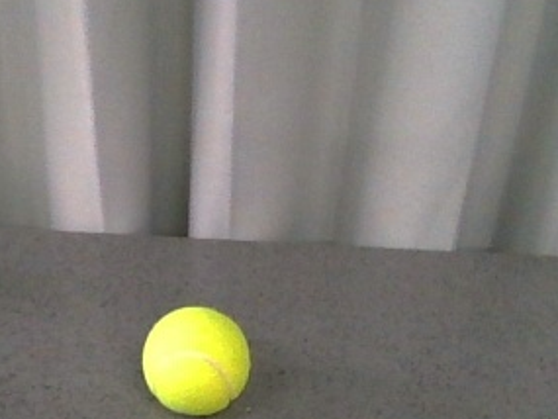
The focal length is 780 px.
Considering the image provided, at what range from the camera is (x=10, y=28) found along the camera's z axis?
61.7 cm

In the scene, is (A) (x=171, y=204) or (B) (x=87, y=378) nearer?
(B) (x=87, y=378)

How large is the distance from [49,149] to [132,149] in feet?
0.242

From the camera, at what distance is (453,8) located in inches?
23.99

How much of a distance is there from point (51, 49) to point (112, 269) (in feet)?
0.611

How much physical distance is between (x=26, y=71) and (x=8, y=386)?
0.273 meters

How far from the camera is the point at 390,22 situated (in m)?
0.629

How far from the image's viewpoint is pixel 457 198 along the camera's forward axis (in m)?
0.686

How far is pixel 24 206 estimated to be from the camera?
70.6 centimetres

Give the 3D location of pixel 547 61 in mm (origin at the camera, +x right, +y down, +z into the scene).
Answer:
(216, -120, 675)

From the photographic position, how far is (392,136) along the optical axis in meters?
0.672

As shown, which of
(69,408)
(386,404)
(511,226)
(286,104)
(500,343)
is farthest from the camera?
(511,226)

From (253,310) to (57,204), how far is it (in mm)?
218

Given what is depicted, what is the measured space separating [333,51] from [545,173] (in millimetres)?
224

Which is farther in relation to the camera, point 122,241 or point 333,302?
point 122,241

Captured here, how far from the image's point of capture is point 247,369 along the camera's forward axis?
0.490m

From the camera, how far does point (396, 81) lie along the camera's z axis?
0.649m

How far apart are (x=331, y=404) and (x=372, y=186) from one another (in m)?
0.240

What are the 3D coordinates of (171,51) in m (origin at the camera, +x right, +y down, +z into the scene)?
(-0.090, -0.130, 0.644)

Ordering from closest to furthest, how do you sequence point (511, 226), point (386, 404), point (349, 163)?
point (386, 404) → point (349, 163) → point (511, 226)

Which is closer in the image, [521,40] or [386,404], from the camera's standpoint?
[386,404]

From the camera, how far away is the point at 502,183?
727 mm

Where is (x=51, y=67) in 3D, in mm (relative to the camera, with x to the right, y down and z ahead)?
(-185, -116, 621)
